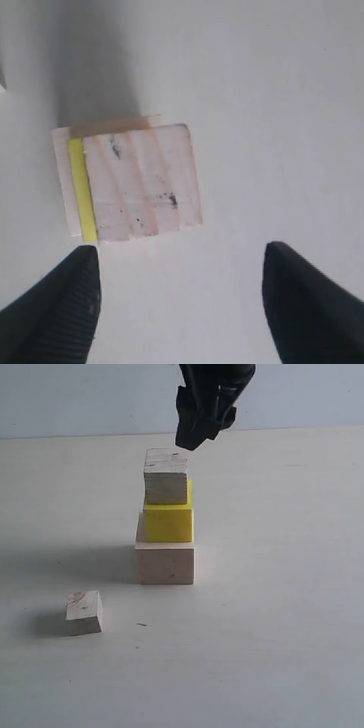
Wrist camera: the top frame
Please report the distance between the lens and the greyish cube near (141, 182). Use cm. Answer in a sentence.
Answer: I'd estimate 17.8 centimetres.
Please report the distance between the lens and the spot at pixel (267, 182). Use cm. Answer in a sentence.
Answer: I'd estimate 40.8 centimetres.
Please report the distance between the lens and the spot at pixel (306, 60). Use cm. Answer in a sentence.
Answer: I'd estimate 42.1 centimetres.
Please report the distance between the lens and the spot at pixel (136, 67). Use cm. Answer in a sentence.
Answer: I'd estimate 37.4 centimetres.
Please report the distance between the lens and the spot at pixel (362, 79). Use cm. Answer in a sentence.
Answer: I'd estimate 43.9 centimetres.
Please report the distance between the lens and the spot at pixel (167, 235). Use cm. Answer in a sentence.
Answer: I'd estimate 37.9 centimetres.
